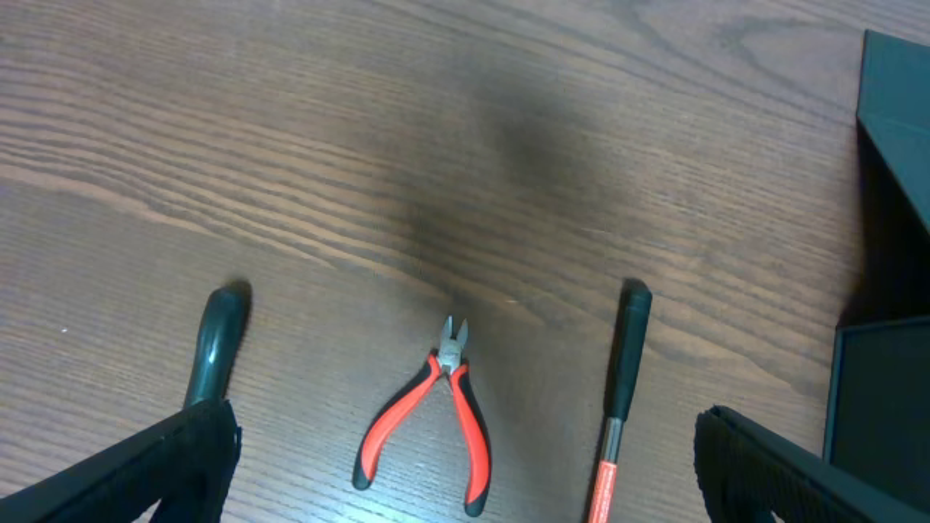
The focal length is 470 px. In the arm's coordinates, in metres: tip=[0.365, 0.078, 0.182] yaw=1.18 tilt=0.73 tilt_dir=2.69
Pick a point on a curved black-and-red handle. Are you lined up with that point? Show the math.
Curved black-and-red handle: pixel (401, 404)
Spot straight below the gripper: (446, 406)
Gap right in the image ≈ -0.025 m
Gap up in the image ≈ 0.001 m
Image right, in the arm's axes = (cos(yaw), sin(yaw)) = (cos(1.18), sin(1.18)) = (0.381, 0.925)
Image up, in the arm's axes = (-sin(yaw), cos(yaw)) = (-0.925, 0.381)
Move = gap right × image right + gap up × image up = -0.025 × (0.381, 0.925) + 0.001 × (-0.925, 0.381) = (-0.010, -0.023) m
Goal = tip + move = (0.365, 0.078) + (-0.010, -0.023) = (0.355, 0.055) m
Distance to move = √((-0.010)² + (-0.023)²) = 0.025 m
Lined up (within 0.02 m)? 0.025 ≥ 0.02, so no
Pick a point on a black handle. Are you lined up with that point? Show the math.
Black handle: pixel (224, 318)
Spot straight below the gripper: (446, 406)
Gap right in the image ≈ -0.127 m
Gap up in the image ≈ 0.046 m
Image right, in the arm's axes = (cos(yaw), sin(yaw)) = (cos(1.18), sin(1.18)) = (0.381, 0.925)
Image up, in the arm's axes = (-sin(yaw), cos(yaw)) = (-0.925, 0.381)
Move = gap right × image right + gap up × image up = -0.127 × (0.381, 0.925) + 0.046 × (-0.925, 0.381) = (-0.091, -0.100) m
Goal = tip + move = (0.365, 0.078) + (-0.091, -0.100) = (0.274, -0.022) m
Distance to move = √((-0.091)² + (-0.100)²) = 0.135 m
Lined up (within 0.02 m)? 0.135 ≥ 0.02, so no
